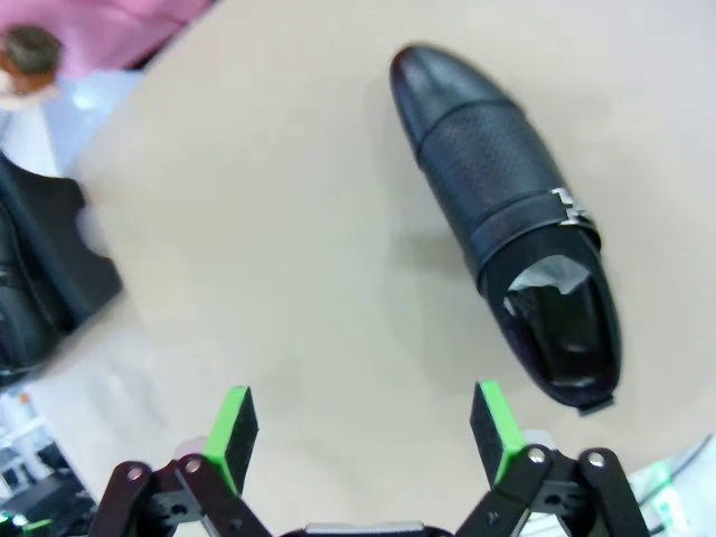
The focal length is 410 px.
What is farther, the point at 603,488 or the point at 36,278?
the point at 36,278

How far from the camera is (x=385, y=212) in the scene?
31.5cm

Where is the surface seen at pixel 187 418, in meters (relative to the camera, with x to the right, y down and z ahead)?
(-0.206, 0.170, 0.442)

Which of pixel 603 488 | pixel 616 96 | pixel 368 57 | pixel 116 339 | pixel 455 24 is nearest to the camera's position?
pixel 603 488

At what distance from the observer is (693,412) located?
10.43 inches

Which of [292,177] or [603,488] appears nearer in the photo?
[603,488]

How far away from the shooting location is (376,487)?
381mm

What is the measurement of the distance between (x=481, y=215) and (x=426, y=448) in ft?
0.763

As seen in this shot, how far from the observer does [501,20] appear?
0.823 feet

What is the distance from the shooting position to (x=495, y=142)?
8.97 inches

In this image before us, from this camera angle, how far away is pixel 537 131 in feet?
0.869

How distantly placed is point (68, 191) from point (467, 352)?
47.4 cm

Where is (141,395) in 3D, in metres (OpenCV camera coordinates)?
(-0.282, 0.153, 0.463)

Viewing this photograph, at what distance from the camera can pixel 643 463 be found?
28.9cm

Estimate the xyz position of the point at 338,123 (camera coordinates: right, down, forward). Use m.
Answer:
(-0.016, -0.123, 0.309)

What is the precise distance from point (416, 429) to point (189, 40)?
0.435 metres

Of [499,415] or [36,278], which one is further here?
[36,278]

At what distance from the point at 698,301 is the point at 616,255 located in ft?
0.300

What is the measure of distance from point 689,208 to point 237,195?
1.261 ft

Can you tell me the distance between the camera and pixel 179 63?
342 mm

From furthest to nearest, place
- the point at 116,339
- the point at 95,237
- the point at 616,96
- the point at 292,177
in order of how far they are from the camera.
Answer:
the point at 116,339
the point at 95,237
the point at 292,177
the point at 616,96

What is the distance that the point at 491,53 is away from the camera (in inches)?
10.25

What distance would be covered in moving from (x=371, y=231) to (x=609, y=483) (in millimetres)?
266
